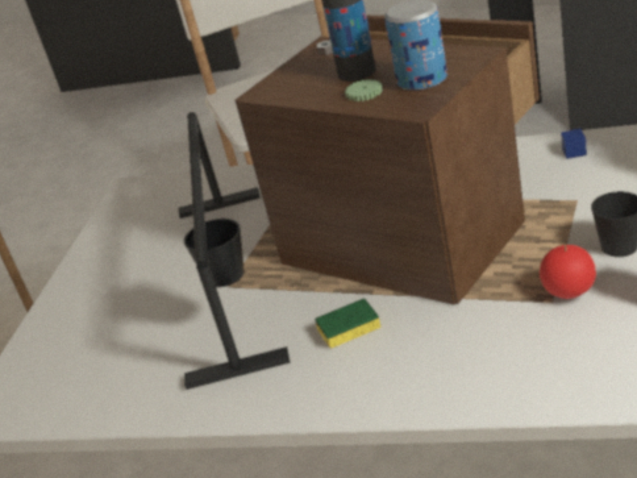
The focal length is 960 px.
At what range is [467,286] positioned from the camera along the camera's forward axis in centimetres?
147.1

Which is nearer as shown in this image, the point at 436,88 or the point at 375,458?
the point at 436,88

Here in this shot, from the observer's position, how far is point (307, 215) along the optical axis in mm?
1536

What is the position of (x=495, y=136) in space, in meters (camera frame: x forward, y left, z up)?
(1.459, -0.269, 0.155)

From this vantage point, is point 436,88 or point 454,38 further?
point 454,38

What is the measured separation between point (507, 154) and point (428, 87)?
21.0 cm

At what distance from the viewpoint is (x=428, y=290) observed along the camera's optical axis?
1.471 m

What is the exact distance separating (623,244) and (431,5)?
1.522 feet

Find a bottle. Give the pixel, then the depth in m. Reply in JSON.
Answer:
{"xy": [344, 8], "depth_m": 1.390}

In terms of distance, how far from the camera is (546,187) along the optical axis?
1.678 metres

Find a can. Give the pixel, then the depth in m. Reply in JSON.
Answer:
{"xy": [416, 45], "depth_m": 1.335}

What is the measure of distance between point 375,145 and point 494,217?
0.259 m

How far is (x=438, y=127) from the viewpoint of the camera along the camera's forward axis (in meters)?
1.316

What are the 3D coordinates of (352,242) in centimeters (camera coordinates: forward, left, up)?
(151.1, -5.3, -0.6)

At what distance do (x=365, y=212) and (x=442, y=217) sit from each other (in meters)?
0.135

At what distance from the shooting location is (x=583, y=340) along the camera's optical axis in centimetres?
133.5

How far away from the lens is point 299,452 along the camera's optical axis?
2.200 m

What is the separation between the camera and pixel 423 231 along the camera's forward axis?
1.405 metres

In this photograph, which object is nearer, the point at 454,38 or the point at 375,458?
the point at 454,38

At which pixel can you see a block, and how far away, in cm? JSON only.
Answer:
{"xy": [574, 144], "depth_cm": 172.6}
